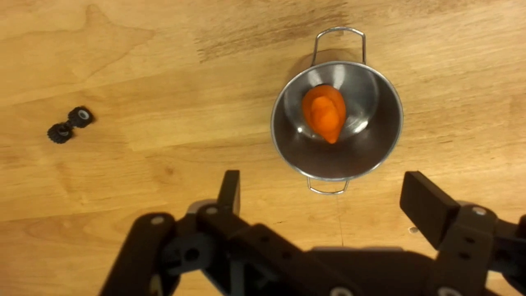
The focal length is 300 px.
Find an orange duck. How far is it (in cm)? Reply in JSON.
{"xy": [324, 115], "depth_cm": 25.1}
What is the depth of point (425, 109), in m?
0.280
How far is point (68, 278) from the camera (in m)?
0.478
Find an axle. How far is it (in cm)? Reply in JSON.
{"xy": [70, 124], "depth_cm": 33.1}
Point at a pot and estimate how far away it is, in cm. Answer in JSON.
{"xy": [365, 154], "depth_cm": 27.0}
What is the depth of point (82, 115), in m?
0.321
